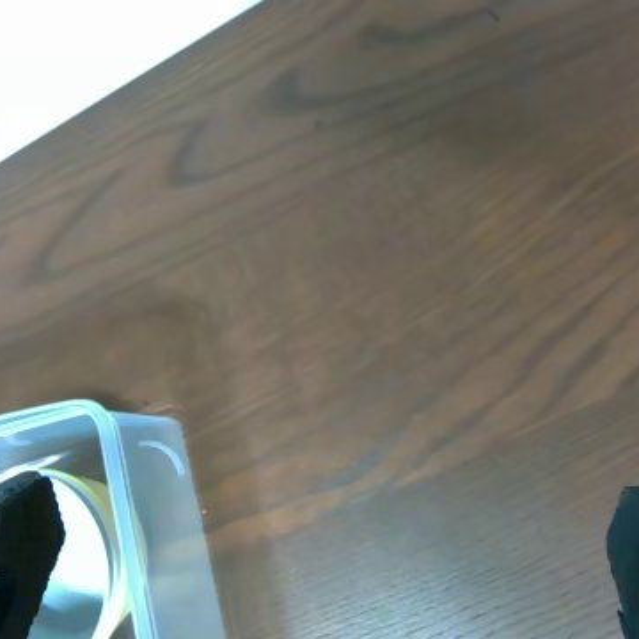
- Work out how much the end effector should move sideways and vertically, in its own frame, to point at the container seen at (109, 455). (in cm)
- left 11.0 centimetres, down 11.0 centimetres
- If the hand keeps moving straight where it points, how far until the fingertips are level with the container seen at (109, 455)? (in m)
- roughly 0.159 metres
